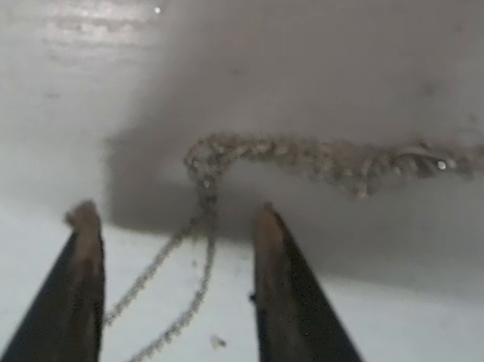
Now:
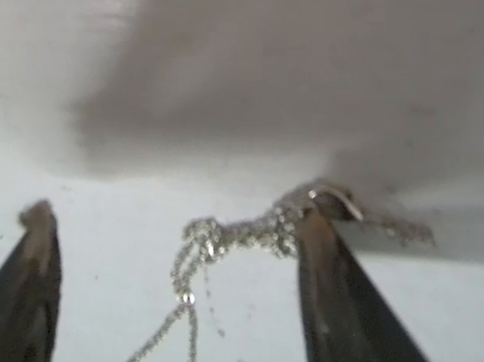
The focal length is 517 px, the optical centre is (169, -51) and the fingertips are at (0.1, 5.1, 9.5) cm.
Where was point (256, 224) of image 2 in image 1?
[288, 138]
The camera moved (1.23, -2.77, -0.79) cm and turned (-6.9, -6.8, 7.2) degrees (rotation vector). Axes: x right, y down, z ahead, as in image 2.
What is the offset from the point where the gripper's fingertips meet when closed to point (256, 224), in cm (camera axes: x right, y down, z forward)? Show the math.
Same point in image 1: (288, 138)
Lens distortion: small
Without the rotation = (288, 138) rotated by (6.9, 6.8, -7.2) degrees = (369, 56)
Disparity in y = 56 − 224 = -168 px
Pixels from centre = 56 − (-51) = 107 px
Depth = (focal length × move down − pixels from centre × move ahead) / disparity = (517 × (-2.77) − 107 × (-0.79)) / (-168) = (-1432.09 − (-84.53)) / (-168) = -1347.56 / (-168) = 8.0 cm
Right of the camera ≈ 1.4 cm
Down from the camera ≈ 4.0 cm
Offset = (right, down, depth) − fingertips = (1.4, 4.0, 8.0) − (0.1, 5.1, 9.5) = (1.3, -1.1, -1.5) cm
If I closed now, would that point be between the fingertips? maybe
